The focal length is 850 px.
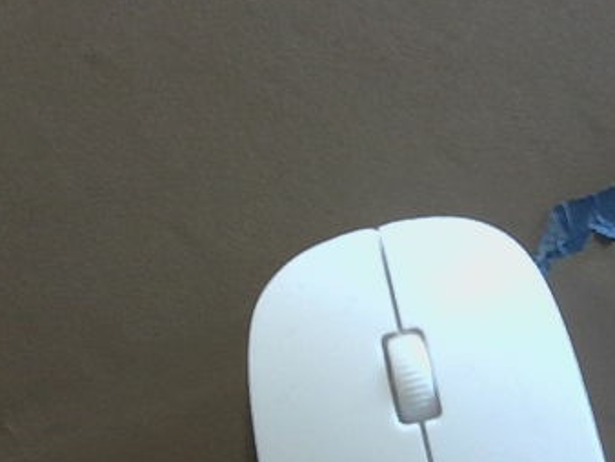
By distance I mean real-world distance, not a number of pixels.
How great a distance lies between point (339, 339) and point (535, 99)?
0.203 ft

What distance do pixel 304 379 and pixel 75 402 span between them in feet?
0.168

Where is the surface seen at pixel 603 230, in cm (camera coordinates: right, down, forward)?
(5.7, 0.0, 15.8)

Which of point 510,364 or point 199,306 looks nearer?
point 510,364

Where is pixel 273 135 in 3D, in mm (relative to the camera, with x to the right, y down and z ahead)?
(-6, -18, 166)

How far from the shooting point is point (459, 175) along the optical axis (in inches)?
6.37

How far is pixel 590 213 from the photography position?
0.159 metres

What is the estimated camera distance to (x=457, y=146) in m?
0.162

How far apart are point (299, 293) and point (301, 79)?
0.045 metres

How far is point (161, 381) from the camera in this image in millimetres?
165

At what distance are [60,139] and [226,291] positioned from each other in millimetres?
44

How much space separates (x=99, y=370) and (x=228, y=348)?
0.025m

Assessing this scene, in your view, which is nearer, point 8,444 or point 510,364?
point 510,364

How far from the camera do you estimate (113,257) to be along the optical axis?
16.7cm

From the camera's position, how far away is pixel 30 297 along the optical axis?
168 mm

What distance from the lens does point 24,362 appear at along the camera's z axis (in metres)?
0.168

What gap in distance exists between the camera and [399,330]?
0.140 meters

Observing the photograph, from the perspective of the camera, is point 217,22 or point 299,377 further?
point 217,22

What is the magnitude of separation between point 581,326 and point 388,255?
0.043m

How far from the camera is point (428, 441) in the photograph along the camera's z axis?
0.135m

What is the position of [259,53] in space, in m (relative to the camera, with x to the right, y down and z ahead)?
(-0.009, -0.034, 0.167)
